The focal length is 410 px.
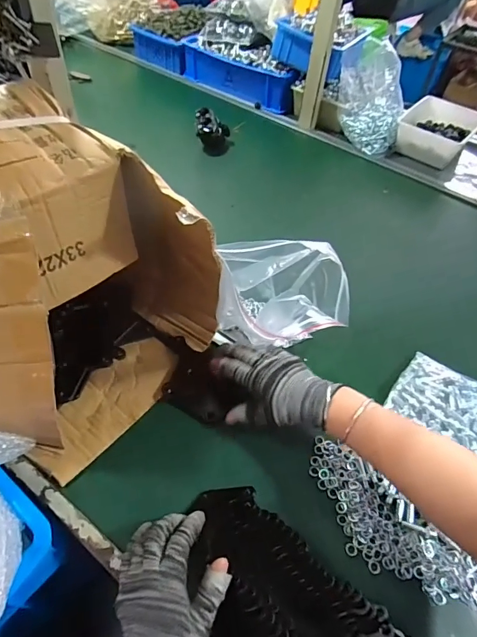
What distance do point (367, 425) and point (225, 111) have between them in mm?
975

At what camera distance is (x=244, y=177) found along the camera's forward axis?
91.6 centimetres

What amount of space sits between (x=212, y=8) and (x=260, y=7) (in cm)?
15.9

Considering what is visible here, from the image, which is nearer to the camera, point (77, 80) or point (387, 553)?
point (387, 553)

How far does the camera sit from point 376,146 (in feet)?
3.222

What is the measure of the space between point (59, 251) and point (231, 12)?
0.986 meters

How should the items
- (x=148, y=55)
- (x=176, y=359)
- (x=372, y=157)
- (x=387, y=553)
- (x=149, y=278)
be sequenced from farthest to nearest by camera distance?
(x=148, y=55)
(x=372, y=157)
(x=149, y=278)
(x=176, y=359)
(x=387, y=553)

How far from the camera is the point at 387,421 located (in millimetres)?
413

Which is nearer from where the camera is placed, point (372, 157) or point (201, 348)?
point (201, 348)

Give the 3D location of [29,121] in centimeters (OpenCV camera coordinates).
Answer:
(-19.9, -18.7, 39.2)

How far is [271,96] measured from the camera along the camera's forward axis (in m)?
1.080

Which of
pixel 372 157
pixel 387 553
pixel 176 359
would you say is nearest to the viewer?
pixel 387 553

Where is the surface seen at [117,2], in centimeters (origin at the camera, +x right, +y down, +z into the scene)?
(-38.4, -99.8, 131.6)

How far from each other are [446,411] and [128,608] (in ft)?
1.385

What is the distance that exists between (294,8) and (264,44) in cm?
10.8

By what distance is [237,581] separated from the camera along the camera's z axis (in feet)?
1.289

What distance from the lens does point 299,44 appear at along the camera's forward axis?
98.0 centimetres

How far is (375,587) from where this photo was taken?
0.425 metres

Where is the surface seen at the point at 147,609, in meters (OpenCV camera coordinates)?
(-0.079, 0.253, 0.353)

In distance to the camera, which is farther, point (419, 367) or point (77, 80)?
point (77, 80)

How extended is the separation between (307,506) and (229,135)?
82.9 cm

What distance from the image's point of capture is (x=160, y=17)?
1250mm

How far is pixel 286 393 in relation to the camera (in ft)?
1.520
